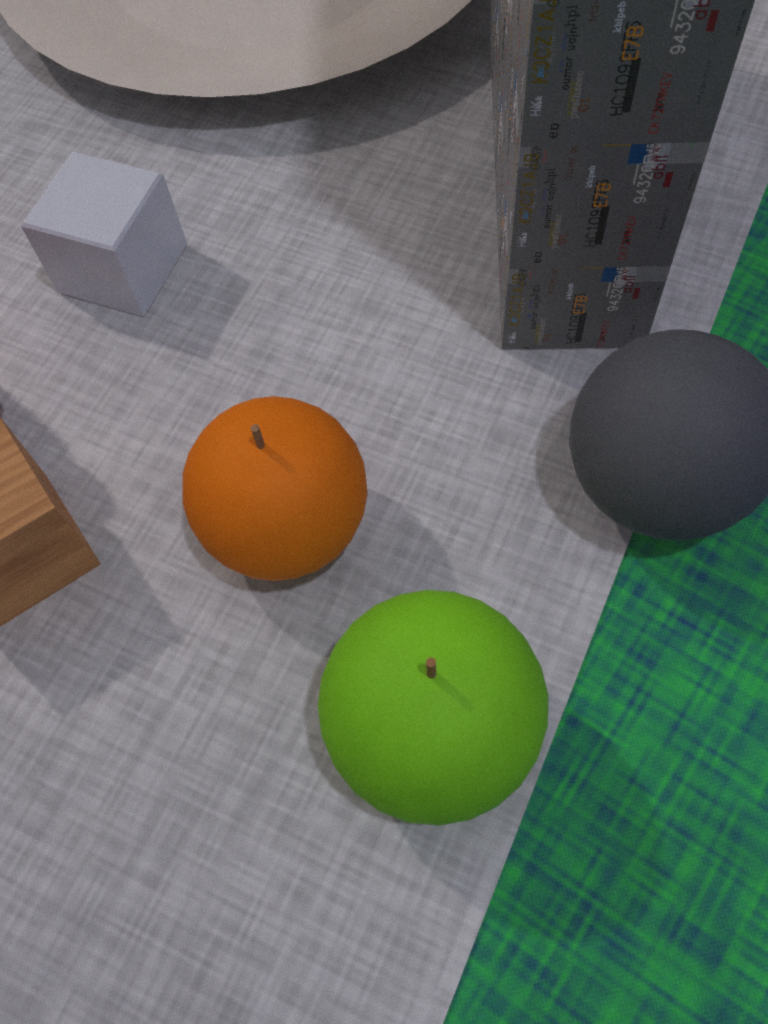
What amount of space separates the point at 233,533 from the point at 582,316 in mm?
151

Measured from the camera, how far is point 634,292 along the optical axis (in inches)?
12.94

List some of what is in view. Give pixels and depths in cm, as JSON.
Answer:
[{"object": "block", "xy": [106, 233], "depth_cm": 34.5}]

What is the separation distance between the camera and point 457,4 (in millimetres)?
417

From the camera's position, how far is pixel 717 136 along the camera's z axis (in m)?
0.404

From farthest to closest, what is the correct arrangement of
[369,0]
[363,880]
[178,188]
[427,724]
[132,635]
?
[369,0], [178,188], [132,635], [363,880], [427,724]

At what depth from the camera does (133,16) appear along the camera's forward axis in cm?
45.4

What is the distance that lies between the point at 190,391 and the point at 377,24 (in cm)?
20.4

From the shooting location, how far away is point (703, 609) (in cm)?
31.2

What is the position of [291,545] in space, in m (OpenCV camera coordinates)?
(-0.028, 0.010, 0.285)

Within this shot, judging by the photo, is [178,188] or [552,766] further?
[178,188]

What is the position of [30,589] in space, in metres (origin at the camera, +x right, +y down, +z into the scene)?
(-0.118, 0.026, 0.316)

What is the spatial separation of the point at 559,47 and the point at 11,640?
0.813 feet

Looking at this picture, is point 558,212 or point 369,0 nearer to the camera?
point 558,212

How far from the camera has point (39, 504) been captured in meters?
0.291

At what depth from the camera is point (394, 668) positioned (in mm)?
246

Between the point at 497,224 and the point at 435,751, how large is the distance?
0.231 meters

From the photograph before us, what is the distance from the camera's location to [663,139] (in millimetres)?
269
